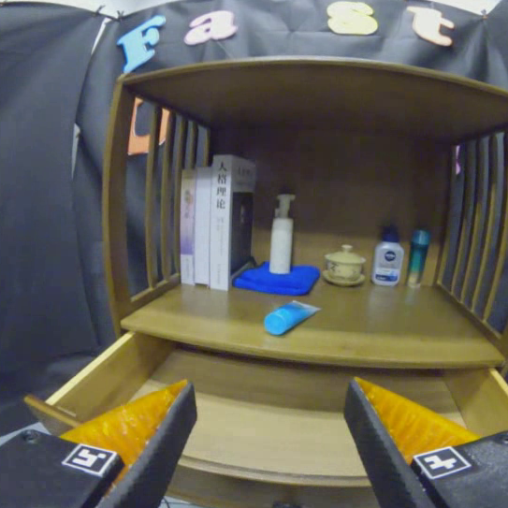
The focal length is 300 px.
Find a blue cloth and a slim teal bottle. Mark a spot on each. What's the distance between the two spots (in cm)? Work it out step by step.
Blue cloth: pixel (293, 283), depth ≈ 53.7 cm
Slim teal bottle: pixel (417, 234), depth ≈ 57.6 cm
Difference across the image ≈ 28.6 cm
Depth difference = 57.6 - 53.7 = 3.9 cm
Total distance = sqrt(difference across the image^2 + depth difference^2) = sqrt(28.6^2 + 3.9^2) = 28.9 cm
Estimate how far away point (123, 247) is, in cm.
35.4
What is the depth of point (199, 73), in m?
0.293
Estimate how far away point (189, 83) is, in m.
0.328
